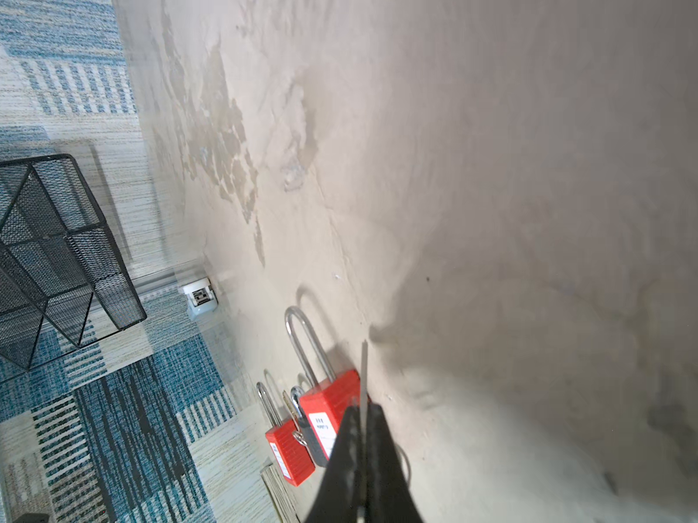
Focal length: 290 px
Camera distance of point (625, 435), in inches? Maybe 2.3in.
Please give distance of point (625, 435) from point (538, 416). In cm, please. 1.7cm
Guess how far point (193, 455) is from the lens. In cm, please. The depth is 64.3cm.
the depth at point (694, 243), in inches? It's roughly 1.7in from the lens.
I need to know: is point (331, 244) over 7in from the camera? No.
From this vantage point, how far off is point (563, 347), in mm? Roughly 62mm.
